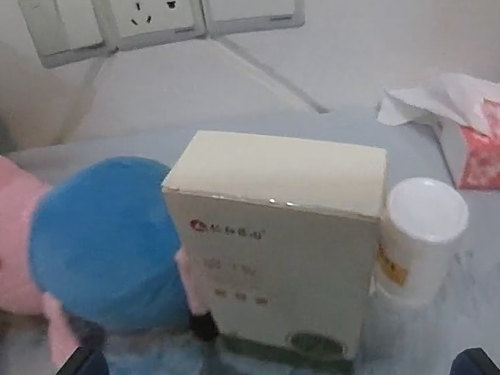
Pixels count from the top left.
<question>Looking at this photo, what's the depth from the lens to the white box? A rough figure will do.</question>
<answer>14 cm</answer>
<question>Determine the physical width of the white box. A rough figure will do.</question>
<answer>7 cm</answer>
